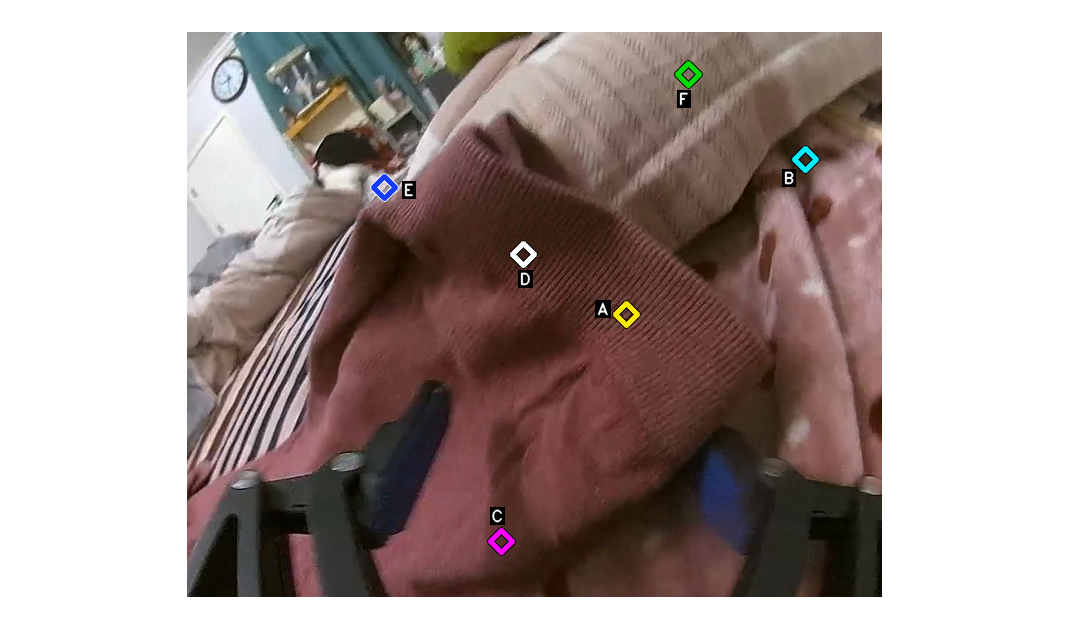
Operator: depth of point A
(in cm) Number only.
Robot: 9.9
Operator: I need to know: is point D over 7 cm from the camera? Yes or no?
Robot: yes
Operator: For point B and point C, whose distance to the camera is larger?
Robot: point B
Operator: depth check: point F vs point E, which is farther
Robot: point E
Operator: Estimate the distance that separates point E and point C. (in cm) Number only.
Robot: 196.9
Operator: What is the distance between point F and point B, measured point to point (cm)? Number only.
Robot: 8.0
